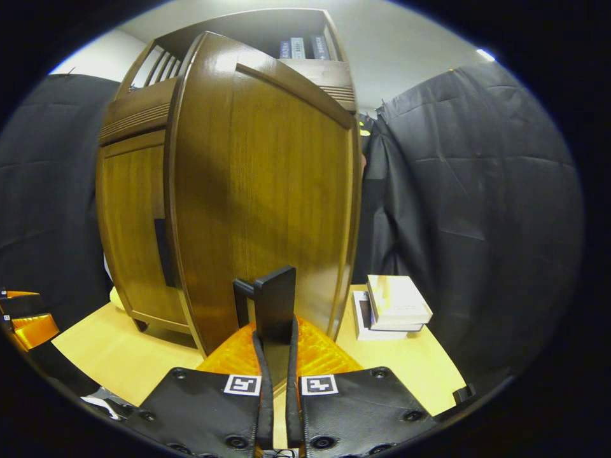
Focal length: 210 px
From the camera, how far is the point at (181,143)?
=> 8.9 centimeters
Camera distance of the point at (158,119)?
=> 26.0 centimeters
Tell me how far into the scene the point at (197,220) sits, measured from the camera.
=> 11.0 centimeters
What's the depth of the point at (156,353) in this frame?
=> 34.8 centimeters
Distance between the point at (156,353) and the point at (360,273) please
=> 109.5 centimeters
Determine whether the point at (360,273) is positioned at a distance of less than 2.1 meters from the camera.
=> Yes
